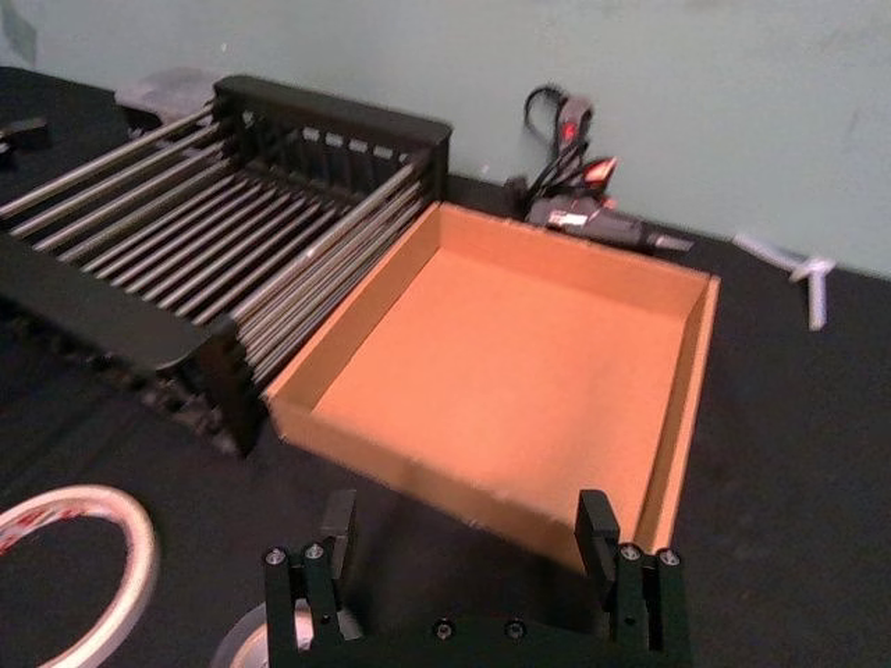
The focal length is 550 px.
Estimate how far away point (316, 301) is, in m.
0.318
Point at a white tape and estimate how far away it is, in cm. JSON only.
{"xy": [109, 504], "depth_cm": 26.8}
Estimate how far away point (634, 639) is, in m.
0.139
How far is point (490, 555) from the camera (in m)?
0.259
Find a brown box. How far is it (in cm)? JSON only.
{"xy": [511, 368], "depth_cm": 34.3}
